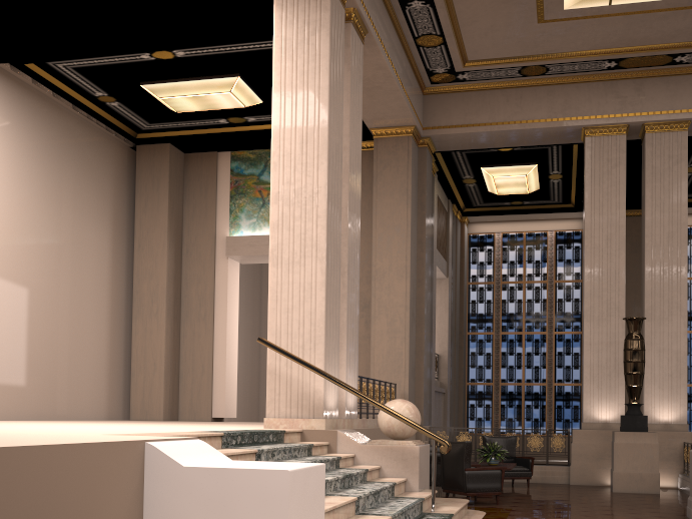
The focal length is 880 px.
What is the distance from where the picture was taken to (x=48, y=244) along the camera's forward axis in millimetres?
14791

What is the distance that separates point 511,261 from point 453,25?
1022 cm

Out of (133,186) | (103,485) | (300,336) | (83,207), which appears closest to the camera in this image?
(103,485)

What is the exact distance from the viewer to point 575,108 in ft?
53.5

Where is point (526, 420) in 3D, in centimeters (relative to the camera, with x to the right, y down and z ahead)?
(471, 418, 2277)

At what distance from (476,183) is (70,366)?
10.2 m

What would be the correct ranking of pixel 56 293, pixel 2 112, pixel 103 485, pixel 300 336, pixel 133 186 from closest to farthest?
pixel 103 485 → pixel 300 336 → pixel 2 112 → pixel 56 293 → pixel 133 186

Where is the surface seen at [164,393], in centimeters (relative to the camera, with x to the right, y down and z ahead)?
(-348, 255, 1670)

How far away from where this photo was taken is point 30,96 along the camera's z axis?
14591 mm

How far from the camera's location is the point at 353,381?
11.5 metres

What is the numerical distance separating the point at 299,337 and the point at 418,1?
5.98 meters

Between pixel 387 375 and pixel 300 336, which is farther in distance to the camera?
pixel 387 375

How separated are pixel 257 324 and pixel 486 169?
8.54 metres

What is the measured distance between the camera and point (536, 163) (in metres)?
19.1

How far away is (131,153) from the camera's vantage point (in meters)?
17.9

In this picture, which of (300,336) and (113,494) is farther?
(300,336)

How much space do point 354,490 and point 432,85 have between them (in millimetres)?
10524

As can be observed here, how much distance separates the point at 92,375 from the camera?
1590 cm

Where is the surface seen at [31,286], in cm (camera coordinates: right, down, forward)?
(-508, 43, 1423)

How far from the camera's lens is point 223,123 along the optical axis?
1684 centimetres

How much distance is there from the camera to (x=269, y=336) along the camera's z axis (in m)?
10.3

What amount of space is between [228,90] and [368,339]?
515 centimetres
